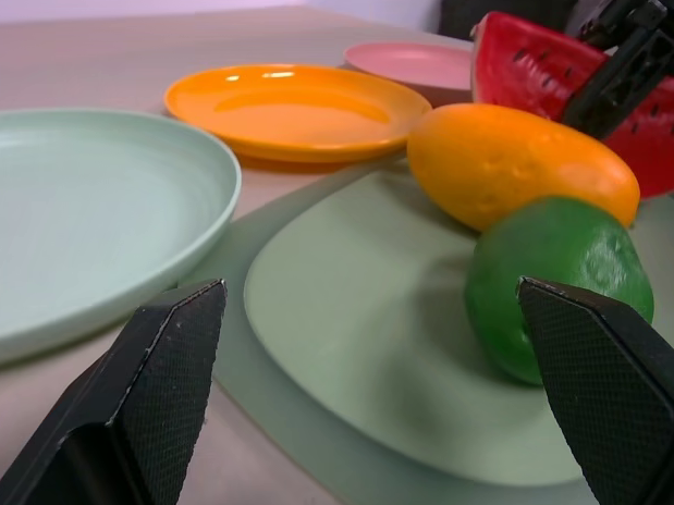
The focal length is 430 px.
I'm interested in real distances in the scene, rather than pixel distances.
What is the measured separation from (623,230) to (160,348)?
0.14 m

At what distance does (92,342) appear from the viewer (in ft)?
0.45

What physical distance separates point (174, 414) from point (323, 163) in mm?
206

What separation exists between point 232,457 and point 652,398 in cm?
9.4

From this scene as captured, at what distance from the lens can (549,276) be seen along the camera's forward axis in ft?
0.40

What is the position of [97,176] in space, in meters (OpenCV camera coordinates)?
(-0.126, -0.040, 0.223)

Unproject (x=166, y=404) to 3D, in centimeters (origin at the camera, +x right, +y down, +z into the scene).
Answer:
(-2.8, 2.5, 7.0)

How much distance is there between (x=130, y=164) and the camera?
0.765ft

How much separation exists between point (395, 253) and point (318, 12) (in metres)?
0.74

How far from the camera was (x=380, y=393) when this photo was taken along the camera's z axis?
13.0cm

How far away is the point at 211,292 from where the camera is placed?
9.2 cm

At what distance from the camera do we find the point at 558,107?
251 millimetres

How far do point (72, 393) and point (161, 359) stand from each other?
13 millimetres

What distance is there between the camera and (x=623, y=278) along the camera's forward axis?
124 mm

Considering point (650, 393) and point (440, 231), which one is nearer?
point (650, 393)

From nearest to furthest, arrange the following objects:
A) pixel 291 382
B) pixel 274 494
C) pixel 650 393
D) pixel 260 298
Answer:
pixel 650 393 < pixel 274 494 < pixel 291 382 < pixel 260 298

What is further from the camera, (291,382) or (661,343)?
(291,382)

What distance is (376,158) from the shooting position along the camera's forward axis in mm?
266

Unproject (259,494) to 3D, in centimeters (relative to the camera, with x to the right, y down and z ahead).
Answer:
(-1.9, 6.0, 10.4)

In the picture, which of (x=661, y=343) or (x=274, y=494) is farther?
(x=274, y=494)

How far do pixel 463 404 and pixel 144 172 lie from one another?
0.636 ft

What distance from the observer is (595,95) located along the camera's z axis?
0.740ft

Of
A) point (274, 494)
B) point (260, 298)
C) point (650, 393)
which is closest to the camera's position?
point (650, 393)
